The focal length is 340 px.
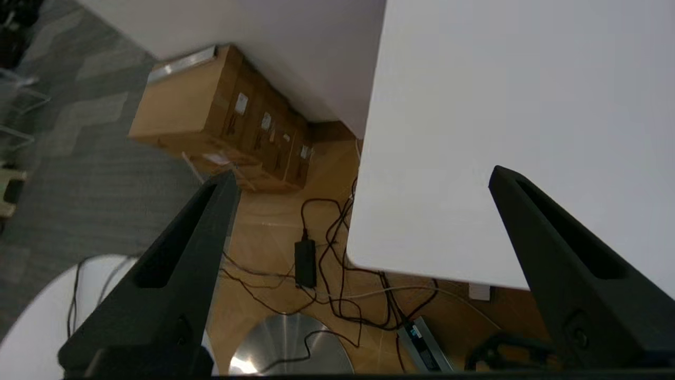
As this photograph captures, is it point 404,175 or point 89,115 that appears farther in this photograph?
point 89,115

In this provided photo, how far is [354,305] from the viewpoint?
122.5 cm

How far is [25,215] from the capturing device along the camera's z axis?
266.8cm

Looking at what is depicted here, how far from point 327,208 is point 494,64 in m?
0.976

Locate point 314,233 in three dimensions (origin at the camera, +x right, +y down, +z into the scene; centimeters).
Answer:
(-11.7, 15.8, 140.1)

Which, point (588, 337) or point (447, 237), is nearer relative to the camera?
point (588, 337)

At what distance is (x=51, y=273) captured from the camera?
2.240 metres

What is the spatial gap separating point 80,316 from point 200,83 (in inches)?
28.40

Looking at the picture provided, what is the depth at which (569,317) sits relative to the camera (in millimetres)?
83

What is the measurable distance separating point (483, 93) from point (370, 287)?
34.25 inches

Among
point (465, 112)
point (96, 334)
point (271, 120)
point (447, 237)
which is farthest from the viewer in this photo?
point (271, 120)

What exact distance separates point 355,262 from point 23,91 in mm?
4534

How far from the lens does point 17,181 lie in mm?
2932

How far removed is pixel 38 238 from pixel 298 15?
109.18 inches

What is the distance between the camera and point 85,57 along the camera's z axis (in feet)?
10.172

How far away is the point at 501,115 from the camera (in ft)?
1.596

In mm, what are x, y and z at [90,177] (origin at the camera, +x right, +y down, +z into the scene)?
(-1801, -126, 2414)

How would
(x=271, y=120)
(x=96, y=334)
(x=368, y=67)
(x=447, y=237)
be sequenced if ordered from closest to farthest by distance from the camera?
1. (x=96, y=334)
2. (x=447, y=237)
3. (x=368, y=67)
4. (x=271, y=120)

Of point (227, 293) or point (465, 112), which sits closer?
point (465, 112)

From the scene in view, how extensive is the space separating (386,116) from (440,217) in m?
0.197

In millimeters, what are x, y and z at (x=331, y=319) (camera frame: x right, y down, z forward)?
(-39, 457, 1244)

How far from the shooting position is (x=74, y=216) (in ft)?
7.692

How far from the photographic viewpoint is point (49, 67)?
3417 millimetres
